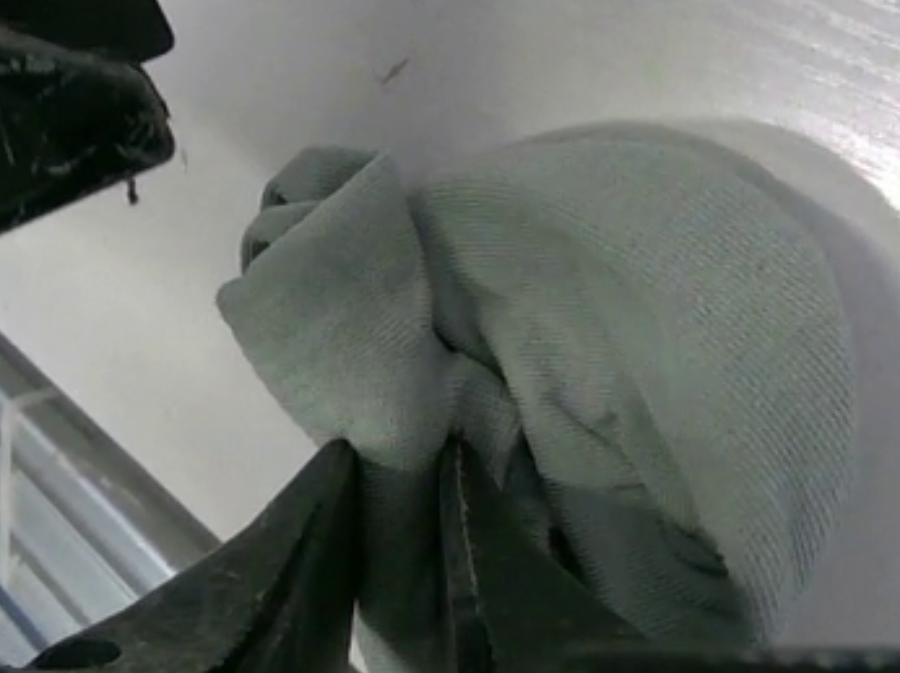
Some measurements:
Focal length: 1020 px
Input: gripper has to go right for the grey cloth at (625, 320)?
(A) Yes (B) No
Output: (A)
